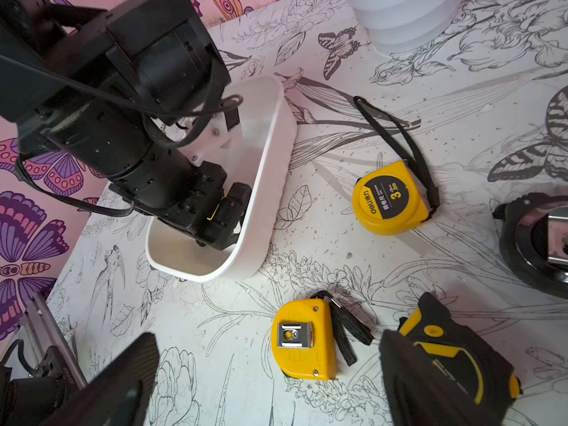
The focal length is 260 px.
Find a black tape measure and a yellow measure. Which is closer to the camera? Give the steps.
Black tape measure: pixel (457, 350), depth ≈ 15.6 cm
Yellow measure: pixel (389, 207), depth ≈ 21.8 cm
Compare the depths: 15.6 < 21.8
Closer to the camera: black tape measure
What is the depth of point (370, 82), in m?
0.310
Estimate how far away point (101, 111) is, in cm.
15.3
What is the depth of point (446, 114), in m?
0.248
